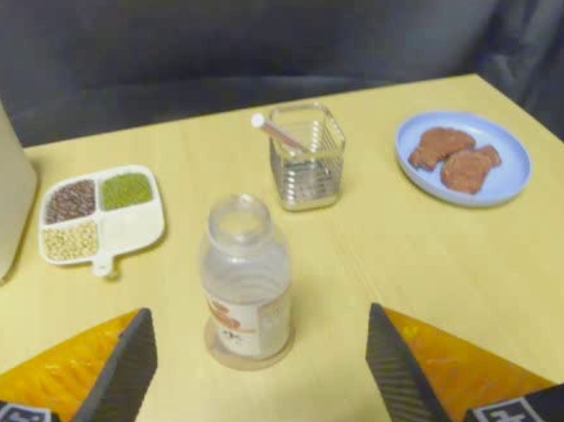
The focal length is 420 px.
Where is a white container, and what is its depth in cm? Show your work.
Pixel: (246, 255)
Edge pixels: (201, 281), (290, 279)
Size in pixels = √((290 - 201)² + (281 - 279)²) = 89 px
Actual size ≈ 5.7 cm
Distance = focal length · actual size / size in pixels = 420 · 5.7 / 89 = 26.9 cm
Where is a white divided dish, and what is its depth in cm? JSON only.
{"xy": [86, 239], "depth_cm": 44.1}
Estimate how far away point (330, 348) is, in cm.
34.4
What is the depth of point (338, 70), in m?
0.819
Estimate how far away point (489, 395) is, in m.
0.079
